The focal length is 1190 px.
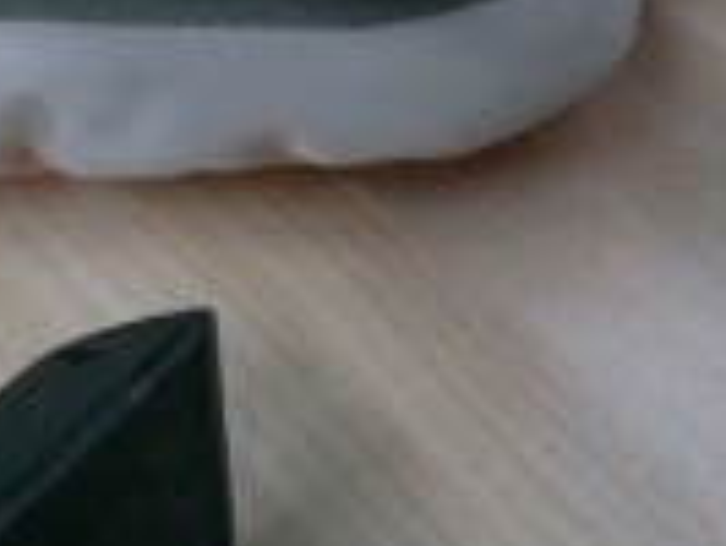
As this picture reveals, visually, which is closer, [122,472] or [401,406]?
[122,472]

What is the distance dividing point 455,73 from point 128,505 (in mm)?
47

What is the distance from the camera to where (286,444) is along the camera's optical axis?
111 mm

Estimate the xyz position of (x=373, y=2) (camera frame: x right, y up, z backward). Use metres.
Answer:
(0.001, 0.023, -0.105)

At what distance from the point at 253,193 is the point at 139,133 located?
14 millimetres

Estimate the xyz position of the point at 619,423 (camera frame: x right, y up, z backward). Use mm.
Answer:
(23, -14, -105)

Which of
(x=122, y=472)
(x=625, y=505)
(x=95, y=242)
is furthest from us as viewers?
(x=95, y=242)

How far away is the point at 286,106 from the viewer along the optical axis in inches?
4.30

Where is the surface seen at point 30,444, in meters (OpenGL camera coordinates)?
(-0.018, -0.010, -0.073)

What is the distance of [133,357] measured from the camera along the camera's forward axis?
0.084 meters

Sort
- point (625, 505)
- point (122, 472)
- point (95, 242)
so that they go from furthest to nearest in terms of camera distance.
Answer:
point (95, 242), point (625, 505), point (122, 472)

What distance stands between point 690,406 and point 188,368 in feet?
0.146

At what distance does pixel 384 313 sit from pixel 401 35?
27 mm

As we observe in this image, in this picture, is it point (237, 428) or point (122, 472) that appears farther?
point (237, 428)

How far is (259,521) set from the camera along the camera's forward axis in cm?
10.8

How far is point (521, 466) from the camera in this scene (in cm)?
10.5

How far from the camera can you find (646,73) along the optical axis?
121 millimetres

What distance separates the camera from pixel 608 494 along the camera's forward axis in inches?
4.01

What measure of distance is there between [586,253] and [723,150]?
0.059 feet

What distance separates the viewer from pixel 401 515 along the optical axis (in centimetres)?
10.5

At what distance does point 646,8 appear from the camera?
0.409 feet
